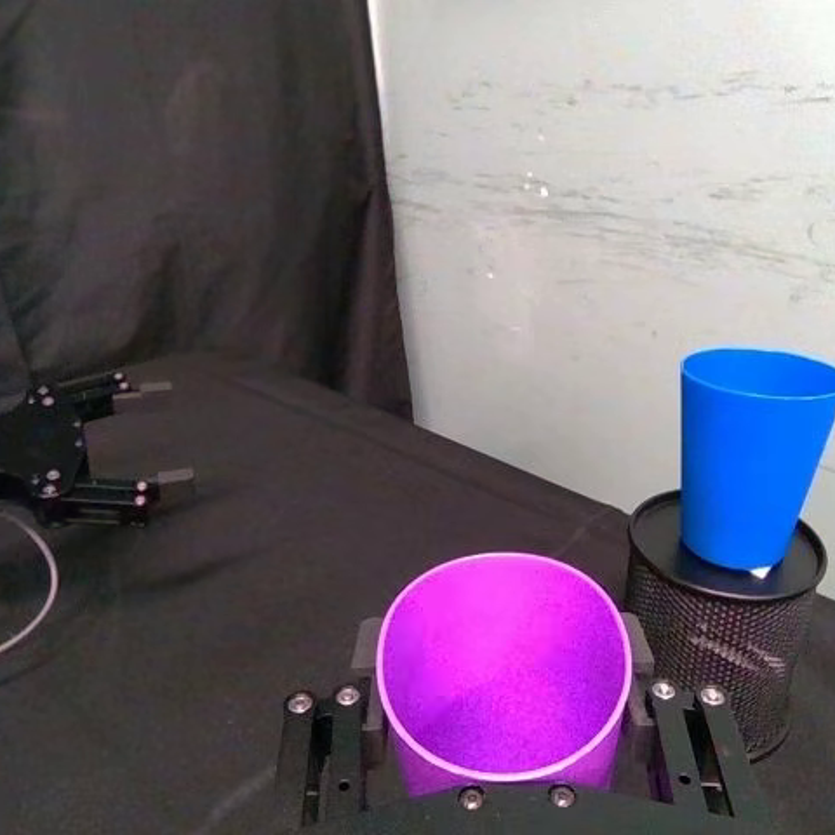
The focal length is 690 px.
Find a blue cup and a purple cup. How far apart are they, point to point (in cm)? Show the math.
Blue cup: at (757, 407), depth ≈ 25.0 cm
Purple cup: at (503, 647), depth ≈ 17.1 cm
Gap across the image ≈ 11.7 cm
Depth gap = 25.0 - 17.1 = 7.9 cm
Distance = √(gap across the image² + depth gap²) = √(11.7² + 7.9²) = 14.1 cm
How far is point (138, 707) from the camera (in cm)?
34.7
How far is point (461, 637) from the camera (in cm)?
16.9
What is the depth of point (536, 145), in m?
0.78
